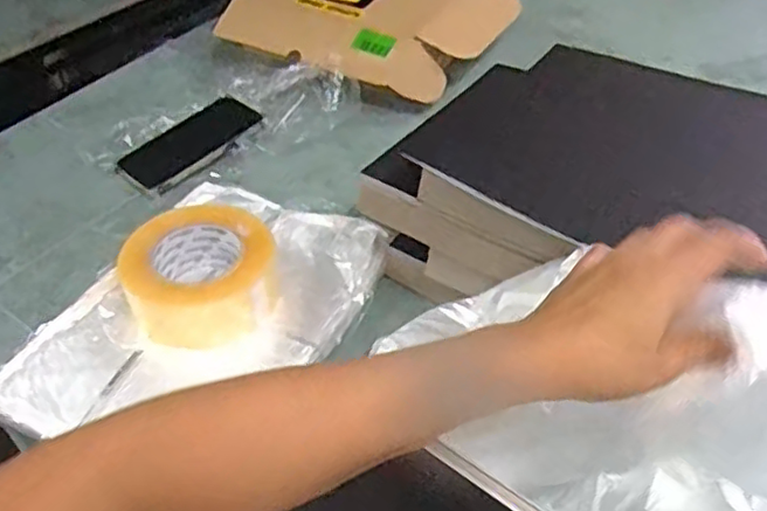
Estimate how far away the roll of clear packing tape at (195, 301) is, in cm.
59.4
